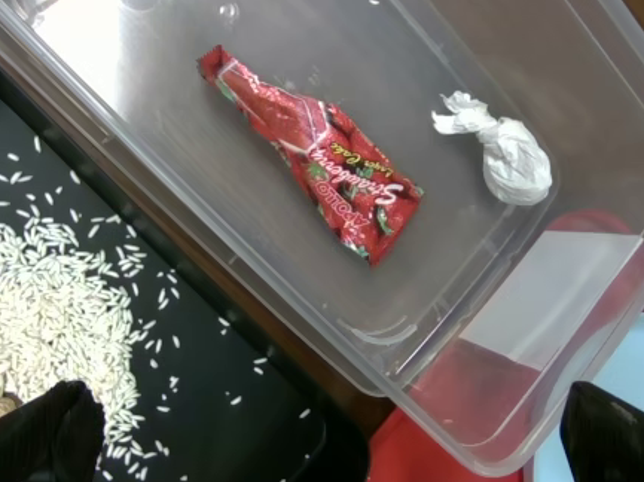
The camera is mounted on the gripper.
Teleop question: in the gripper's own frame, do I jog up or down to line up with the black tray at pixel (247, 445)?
down
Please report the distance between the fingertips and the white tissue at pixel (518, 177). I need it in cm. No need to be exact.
21 centimetres
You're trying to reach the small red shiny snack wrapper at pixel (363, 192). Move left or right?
right
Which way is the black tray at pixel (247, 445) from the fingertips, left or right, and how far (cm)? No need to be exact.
left 4 centimetres
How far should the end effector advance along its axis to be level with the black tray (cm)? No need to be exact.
10 centimetres
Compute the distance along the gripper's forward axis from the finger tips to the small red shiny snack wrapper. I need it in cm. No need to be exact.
17 centimetres
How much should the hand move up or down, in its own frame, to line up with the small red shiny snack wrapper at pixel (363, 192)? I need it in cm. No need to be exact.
down 2 centimetres
